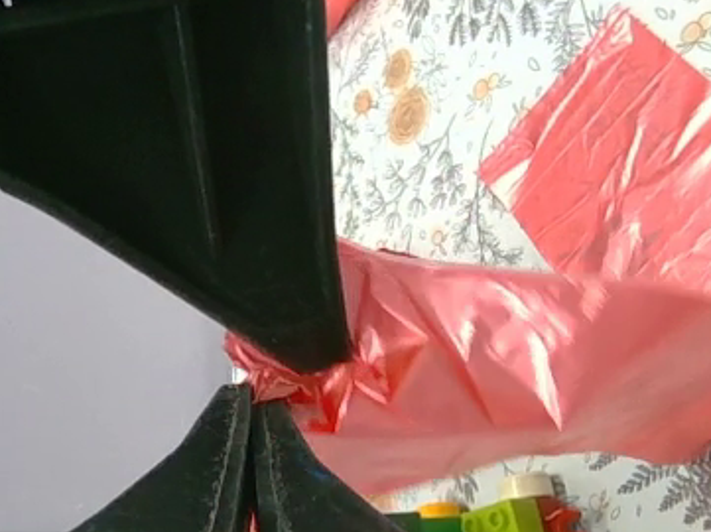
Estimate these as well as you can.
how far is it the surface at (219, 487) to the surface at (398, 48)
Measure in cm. 51.0 centimeters
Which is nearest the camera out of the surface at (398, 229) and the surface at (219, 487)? The surface at (219, 487)
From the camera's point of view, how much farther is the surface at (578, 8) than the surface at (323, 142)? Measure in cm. 30.2 centimeters
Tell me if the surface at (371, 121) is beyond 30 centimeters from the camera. Yes
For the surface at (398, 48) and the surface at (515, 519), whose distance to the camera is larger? The surface at (398, 48)
